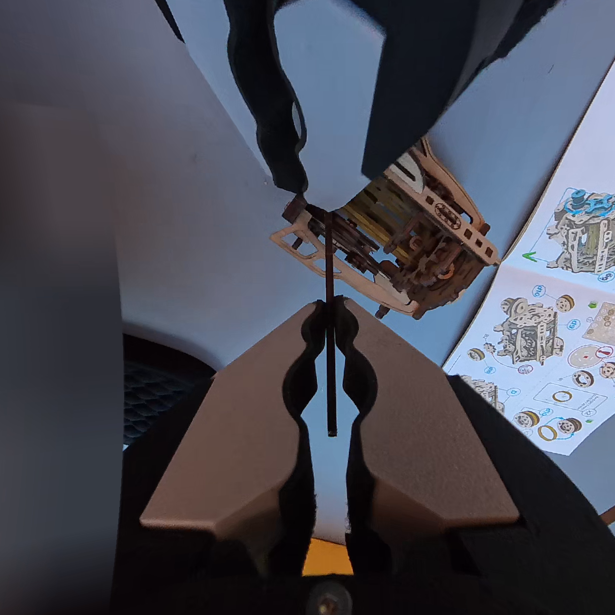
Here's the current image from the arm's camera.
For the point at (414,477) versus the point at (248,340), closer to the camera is the point at (414,477).
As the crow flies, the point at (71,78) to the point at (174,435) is 8.6 in.
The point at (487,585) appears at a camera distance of 1.9 in.
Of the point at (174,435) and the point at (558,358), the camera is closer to the point at (174,435).
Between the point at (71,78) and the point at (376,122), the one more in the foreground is the point at (376,122).
